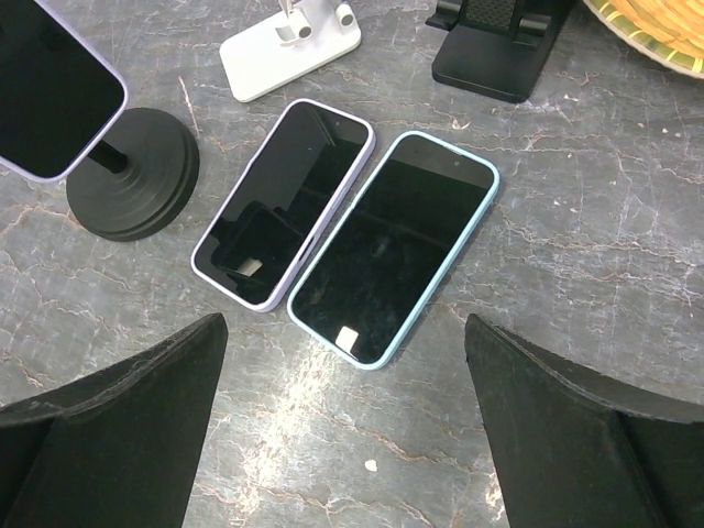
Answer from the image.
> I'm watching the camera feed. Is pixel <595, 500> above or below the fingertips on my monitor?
Below
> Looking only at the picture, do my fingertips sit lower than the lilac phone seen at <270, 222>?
Yes
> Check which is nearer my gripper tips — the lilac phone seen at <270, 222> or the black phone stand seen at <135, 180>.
The lilac phone
